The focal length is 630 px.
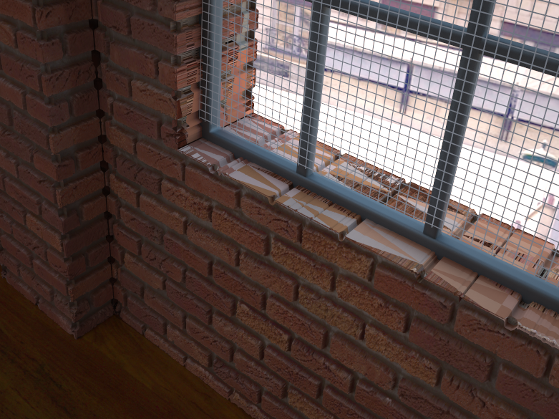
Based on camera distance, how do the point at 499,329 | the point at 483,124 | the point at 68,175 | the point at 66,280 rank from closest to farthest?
the point at 499,329 → the point at 68,175 → the point at 66,280 → the point at 483,124

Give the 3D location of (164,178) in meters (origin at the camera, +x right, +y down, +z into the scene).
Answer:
(-0.28, -0.08, 1.54)

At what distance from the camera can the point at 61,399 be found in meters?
1.73

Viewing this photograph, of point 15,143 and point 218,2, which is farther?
point 15,143

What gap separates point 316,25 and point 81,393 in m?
1.18

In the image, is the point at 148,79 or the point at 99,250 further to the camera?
the point at 99,250

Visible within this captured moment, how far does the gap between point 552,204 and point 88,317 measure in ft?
12.7

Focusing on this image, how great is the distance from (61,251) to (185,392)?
50 cm

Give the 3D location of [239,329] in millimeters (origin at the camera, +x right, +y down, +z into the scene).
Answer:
(-97, 290, 1594)

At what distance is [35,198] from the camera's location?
1706 millimetres

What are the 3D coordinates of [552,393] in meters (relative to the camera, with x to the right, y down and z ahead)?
(0.45, 0.30, 1.08)

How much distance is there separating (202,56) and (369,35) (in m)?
3.64

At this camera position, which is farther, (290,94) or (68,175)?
(290,94)

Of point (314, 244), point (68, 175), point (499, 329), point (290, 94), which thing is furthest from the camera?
point (290, 94)

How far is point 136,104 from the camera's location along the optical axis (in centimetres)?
149

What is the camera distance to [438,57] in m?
4.58

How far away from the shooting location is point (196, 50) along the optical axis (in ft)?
4.49

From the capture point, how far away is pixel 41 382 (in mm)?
1769

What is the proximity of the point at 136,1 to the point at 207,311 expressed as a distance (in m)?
0.79

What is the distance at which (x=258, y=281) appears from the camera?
146cm

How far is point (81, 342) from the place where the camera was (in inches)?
74.2

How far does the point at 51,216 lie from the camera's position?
5.51 ft

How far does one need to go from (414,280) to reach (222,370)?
733mm
